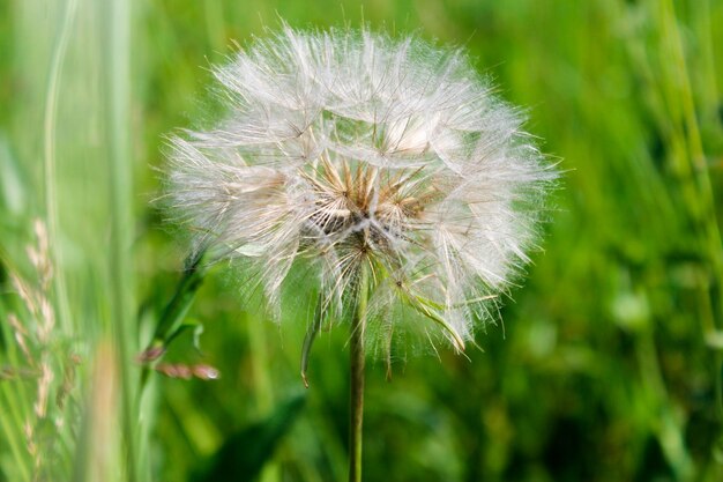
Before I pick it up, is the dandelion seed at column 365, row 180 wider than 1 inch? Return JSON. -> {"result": true}
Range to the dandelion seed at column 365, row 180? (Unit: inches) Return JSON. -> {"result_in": 11.9}
